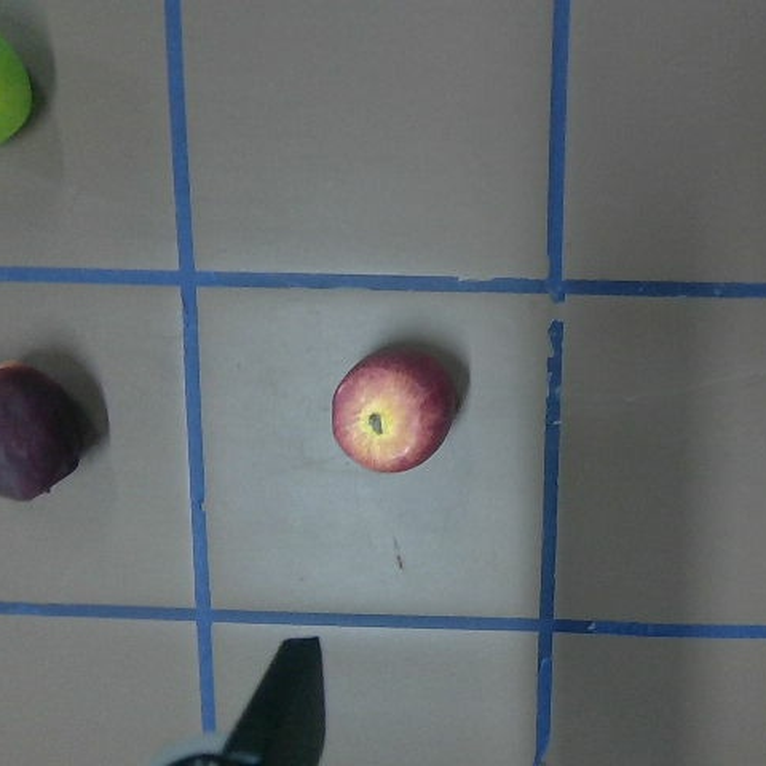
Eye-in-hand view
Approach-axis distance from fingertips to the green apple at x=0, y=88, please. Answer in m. 0.28 m.
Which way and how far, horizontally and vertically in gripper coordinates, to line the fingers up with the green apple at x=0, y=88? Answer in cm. 29 cm left, 20 cm up.
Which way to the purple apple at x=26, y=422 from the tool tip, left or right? Left.
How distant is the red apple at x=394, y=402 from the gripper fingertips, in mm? 281 mm.
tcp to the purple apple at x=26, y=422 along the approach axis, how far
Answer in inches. 11 in.
